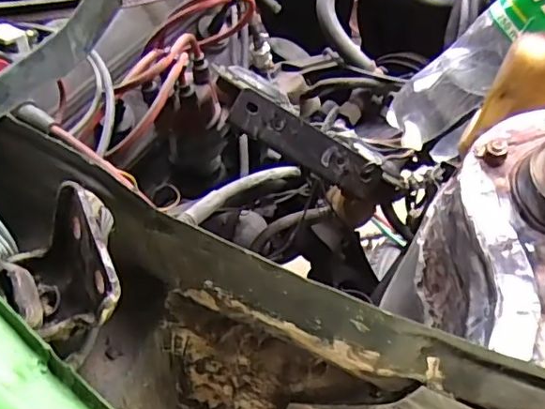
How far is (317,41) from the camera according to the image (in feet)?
2.729

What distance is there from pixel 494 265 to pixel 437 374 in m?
0.091

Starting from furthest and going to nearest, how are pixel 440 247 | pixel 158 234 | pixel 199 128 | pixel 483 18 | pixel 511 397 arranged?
pixel 199 128 → pixel 483 18 → pixel 440 247 → pixel 158 234 → pixel 511 397

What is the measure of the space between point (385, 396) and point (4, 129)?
0.255 m

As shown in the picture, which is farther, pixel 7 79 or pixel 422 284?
pixel 422 284

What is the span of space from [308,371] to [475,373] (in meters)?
0.091

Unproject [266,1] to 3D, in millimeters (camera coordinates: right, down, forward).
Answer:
(-6, -283, 786)

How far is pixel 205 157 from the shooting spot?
0.670m

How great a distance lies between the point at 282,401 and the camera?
0.304 meters

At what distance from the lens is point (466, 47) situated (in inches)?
22.70

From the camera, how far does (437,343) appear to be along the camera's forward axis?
0.848 feet

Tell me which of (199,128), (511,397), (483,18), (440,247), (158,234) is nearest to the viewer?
(511,397)

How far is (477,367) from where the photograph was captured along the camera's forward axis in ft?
0.829

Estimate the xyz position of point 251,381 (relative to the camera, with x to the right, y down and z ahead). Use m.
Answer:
(-0.010, 0.096, 0.310)

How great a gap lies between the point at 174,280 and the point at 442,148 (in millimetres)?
358

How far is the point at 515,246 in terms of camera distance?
32.9cm

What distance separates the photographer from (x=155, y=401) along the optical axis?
31.7 centimetres

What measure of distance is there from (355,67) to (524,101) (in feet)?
0.908

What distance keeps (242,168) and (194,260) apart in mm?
488

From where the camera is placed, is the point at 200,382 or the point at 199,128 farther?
the point at 199,128

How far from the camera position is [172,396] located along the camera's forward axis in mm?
325

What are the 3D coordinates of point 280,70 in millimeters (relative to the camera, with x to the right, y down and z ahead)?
(13, -180, 757)
